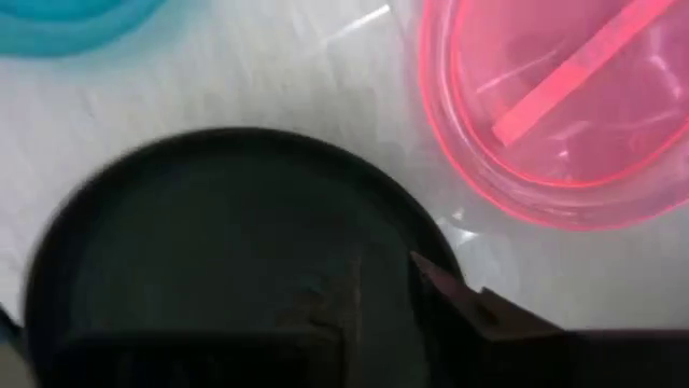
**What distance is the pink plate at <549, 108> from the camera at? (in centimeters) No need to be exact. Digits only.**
16

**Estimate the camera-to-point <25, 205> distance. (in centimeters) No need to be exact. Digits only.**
17

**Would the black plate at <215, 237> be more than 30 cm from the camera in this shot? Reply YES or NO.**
NO

